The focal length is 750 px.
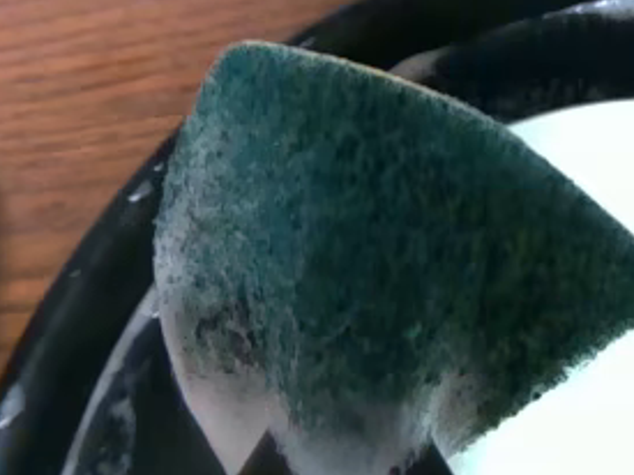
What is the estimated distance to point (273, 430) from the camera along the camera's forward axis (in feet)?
0.285

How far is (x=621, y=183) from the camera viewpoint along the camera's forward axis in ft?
0.569

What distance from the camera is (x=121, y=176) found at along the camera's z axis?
206mm

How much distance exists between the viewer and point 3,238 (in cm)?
20.7

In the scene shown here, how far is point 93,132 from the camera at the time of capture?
0.210 meters

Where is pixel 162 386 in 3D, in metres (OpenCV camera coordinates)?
(-0.038, 0.036, 0.188)

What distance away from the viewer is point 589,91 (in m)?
0.181

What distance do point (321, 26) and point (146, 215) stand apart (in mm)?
62

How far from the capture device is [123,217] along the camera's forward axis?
0.182 meters

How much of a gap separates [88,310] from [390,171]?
11.8 centimetres

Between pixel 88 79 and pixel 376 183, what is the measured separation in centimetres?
14.9

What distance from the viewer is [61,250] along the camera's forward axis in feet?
0.671

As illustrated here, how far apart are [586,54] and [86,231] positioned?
138 millimetres

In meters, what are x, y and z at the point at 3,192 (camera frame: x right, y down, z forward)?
(-0.087, -0.013, 0.210)

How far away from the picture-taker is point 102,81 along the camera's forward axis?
0.696 feet

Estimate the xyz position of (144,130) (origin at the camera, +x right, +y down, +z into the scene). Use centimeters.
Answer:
(-4.8, -3.0, 20.8)
